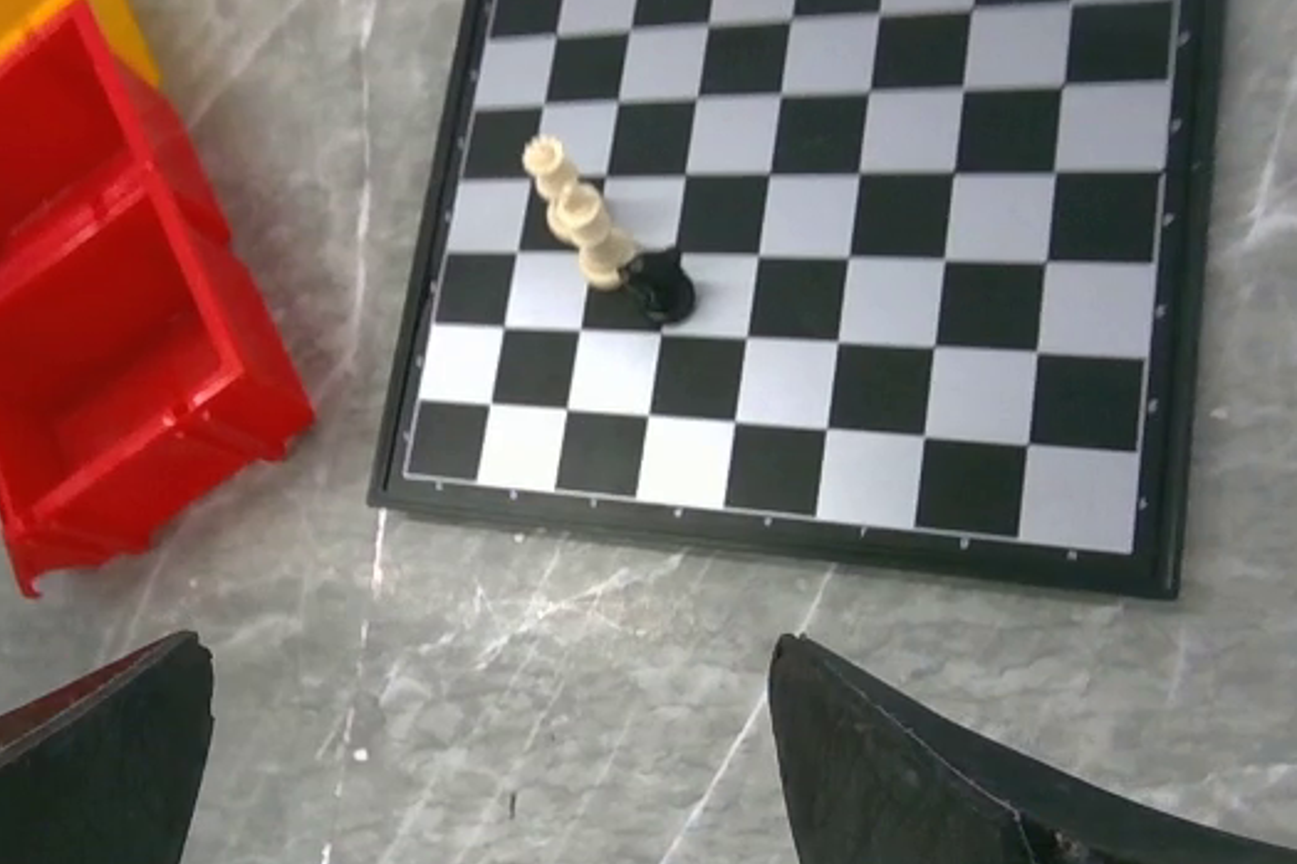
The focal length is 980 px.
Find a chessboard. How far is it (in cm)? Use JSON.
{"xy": [852, 221], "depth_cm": 38.9}
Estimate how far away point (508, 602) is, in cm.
43.0
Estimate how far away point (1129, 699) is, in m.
0.346
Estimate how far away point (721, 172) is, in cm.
41.1
